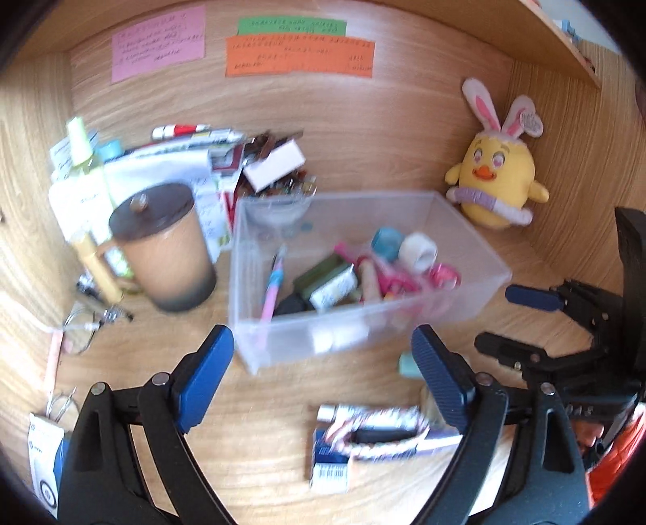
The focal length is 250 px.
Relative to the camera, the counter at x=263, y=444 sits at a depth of 15 cm.
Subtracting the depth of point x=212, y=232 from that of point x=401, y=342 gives -6 cm.
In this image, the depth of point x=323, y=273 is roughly 22 cm.
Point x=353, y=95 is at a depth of 31 cm.
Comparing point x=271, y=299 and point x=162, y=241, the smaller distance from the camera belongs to point x=162, y=241.
